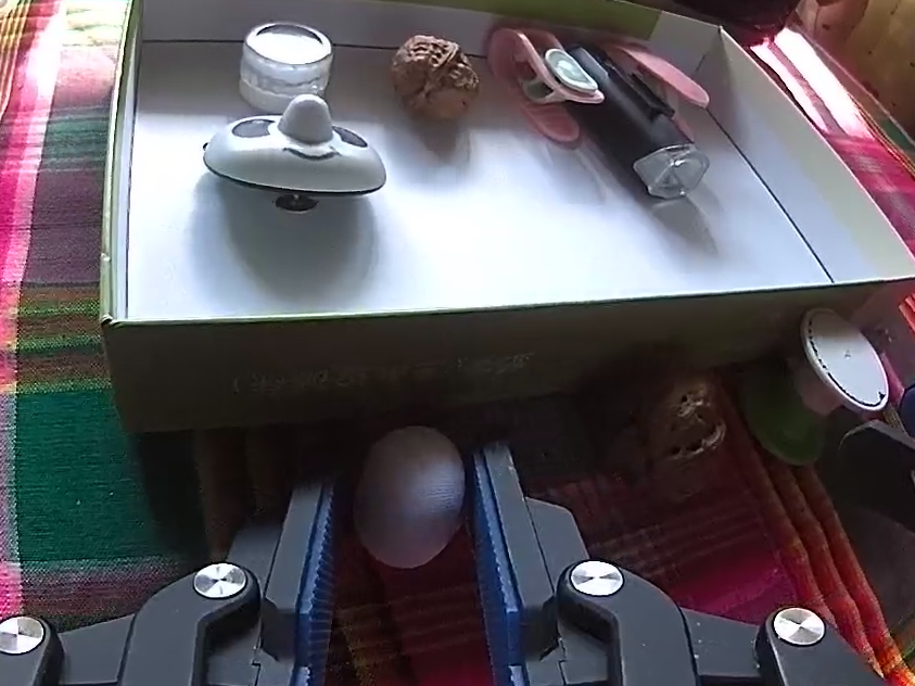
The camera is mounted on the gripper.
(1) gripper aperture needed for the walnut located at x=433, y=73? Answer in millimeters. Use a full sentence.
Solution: The walnut located at x=433, y=73 has a width of 28 mm.
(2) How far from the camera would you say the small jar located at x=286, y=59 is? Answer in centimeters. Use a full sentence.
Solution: The distance from the camera to the small jar located at x=286, y=59 is 18.2 cm.
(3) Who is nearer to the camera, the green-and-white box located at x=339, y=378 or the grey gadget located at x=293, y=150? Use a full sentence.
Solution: Between the green-and-white box located at x=339, y=378 and the grey gadget located at x=293, y=150, the one more in the foreground is the green-and-white box.
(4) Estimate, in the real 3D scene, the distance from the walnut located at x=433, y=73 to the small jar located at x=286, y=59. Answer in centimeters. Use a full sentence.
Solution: A string stretched from the walnut located at x=433, y=73 to the small jar located at x=286, y=59 would measure 4.3 cm.
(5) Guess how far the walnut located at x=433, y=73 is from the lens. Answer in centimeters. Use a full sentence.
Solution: Looking through the camera, the walnut located at x=433, y=73 is about 19.1 cm away.
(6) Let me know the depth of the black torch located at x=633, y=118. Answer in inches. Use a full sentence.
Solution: The depth of the black torch located at x=633, y=118 is 8.3 in.
